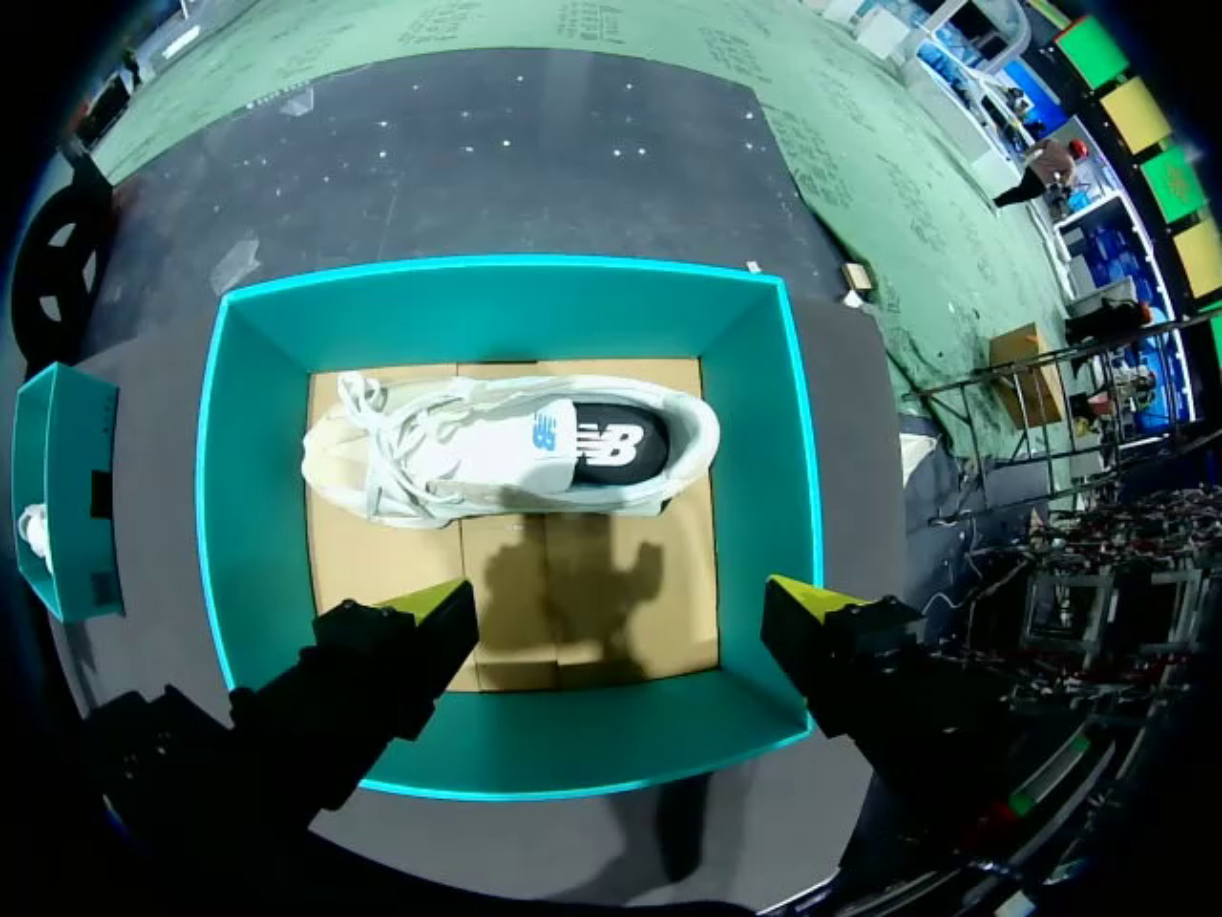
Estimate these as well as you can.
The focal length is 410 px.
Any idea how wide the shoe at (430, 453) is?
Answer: ~8 cm.
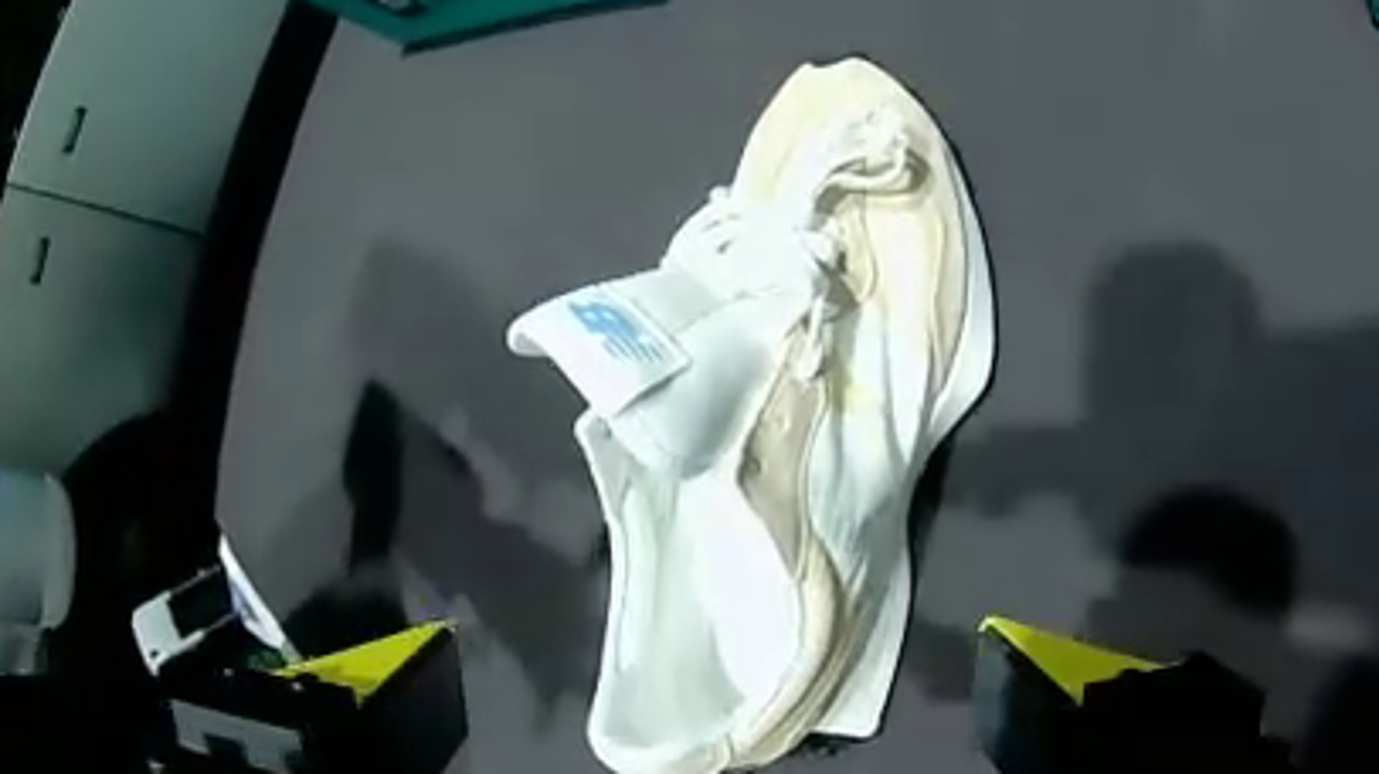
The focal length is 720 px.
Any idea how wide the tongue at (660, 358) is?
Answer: ~5 cm.
